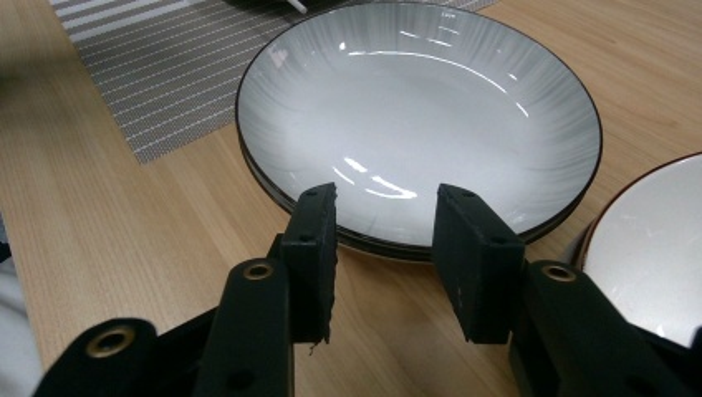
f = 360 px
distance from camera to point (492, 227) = 7.7 cm
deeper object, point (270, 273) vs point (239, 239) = point (239, 239)
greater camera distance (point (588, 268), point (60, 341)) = point (60, 341)
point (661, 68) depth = 26.3 cm
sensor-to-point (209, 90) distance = 24.0 cm
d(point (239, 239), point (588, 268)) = 14.4 cm
